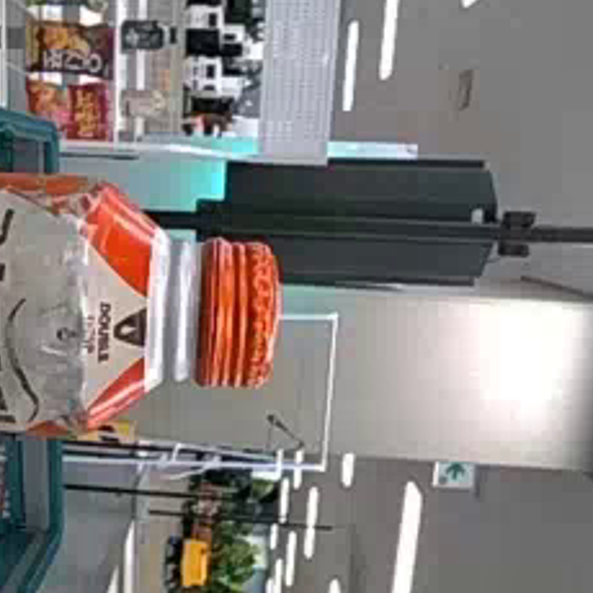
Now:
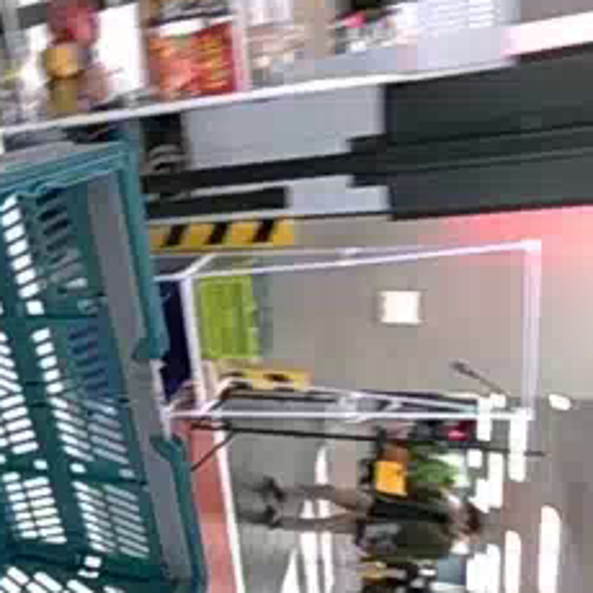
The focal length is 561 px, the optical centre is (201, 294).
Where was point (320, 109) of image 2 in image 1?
[170, 180]
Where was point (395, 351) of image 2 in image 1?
[216, 408]
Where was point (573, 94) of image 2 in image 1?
[368, 193]
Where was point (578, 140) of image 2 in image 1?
[370, 228]
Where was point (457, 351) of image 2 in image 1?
[269, 411]
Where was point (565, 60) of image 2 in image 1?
[364, 168]
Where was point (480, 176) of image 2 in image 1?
[299, 247]
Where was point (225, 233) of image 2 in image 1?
hidden
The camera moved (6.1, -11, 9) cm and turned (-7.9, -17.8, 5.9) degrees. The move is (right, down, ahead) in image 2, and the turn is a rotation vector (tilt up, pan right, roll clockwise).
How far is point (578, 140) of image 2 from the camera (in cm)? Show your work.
Match in image 1: (370, 228)
Lens distortion: small
Corrected for the turn = (370, 228) rotated by (7.9, 17.8, -5.9) degrees = (583, 99)
Shift in y = 99 - 140 = -41 px
Pixels from centre = 99 - 294 = -195 px
Depth = (focal length * move down - pixels from centre * move ahead) / shift = (561 * (-11) - (-195) * 9) / (-41) = (-6171 - (-1755)) / (-41) = -4416 / (-41) = 107.7 cm
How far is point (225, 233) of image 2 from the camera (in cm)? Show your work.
Match in image 1: hidden, so can't triangulate
Estimated depth: about 225.0 cm
